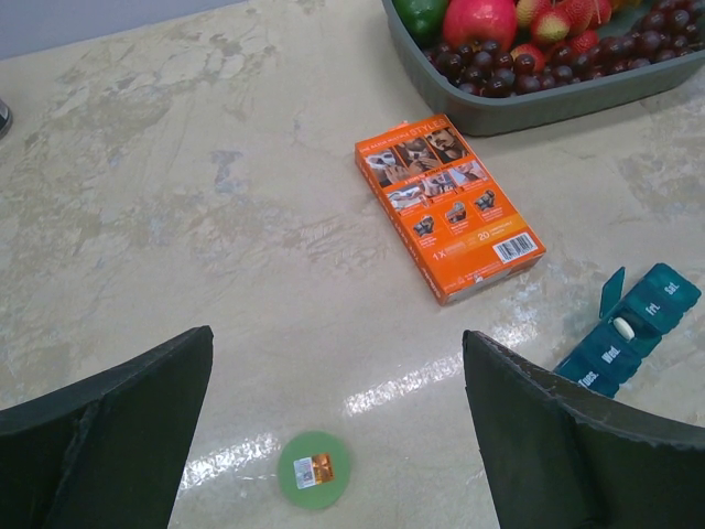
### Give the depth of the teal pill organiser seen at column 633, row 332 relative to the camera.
About 330mm from the camera.

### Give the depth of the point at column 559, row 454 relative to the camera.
About 78mm from the camera.

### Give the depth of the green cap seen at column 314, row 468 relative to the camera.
About 292mm from the camera.

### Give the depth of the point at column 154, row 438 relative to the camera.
About 105mm from the camera.

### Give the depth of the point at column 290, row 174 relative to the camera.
About 425mm from the camera.

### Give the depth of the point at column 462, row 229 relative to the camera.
About 368mm from the camera.

